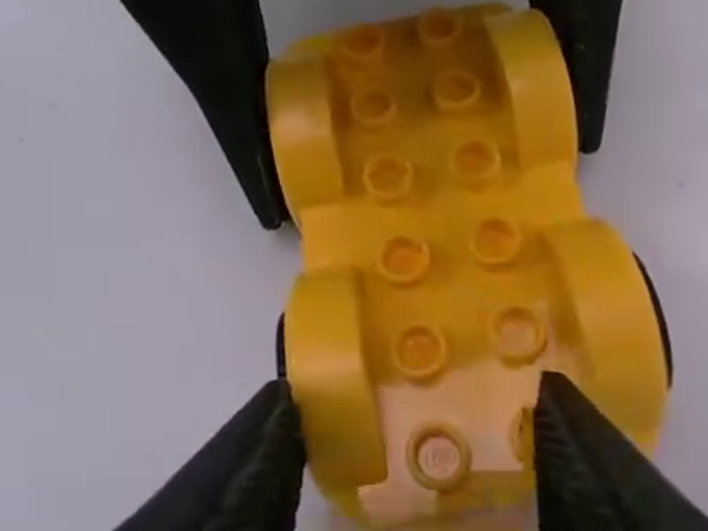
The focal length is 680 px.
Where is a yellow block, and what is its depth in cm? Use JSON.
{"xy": [459, 275], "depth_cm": 11.5}
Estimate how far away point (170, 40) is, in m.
0.11
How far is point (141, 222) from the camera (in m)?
0.15
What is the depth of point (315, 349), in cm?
10.1
